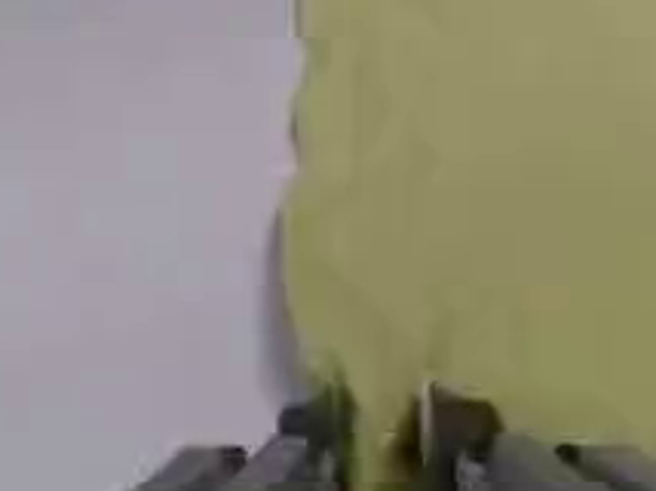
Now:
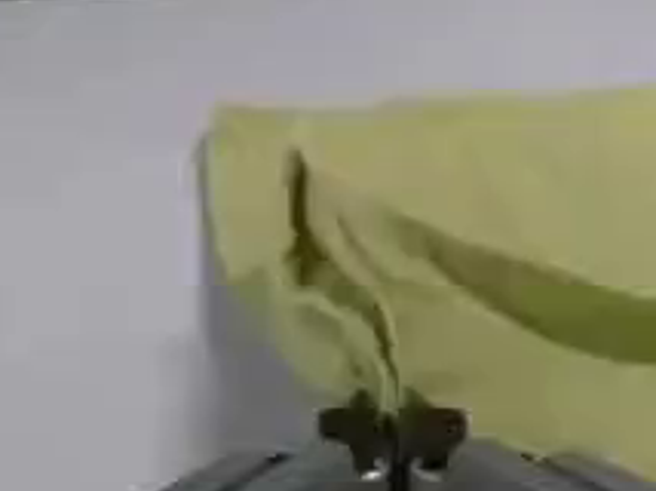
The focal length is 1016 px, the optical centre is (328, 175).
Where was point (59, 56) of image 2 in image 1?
out of view
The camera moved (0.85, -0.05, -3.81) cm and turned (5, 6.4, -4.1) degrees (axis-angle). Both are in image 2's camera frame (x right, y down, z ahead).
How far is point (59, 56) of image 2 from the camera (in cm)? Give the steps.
In image 1: out of view, so can't triangulate
Estimated depth ≈ 55.0 cm
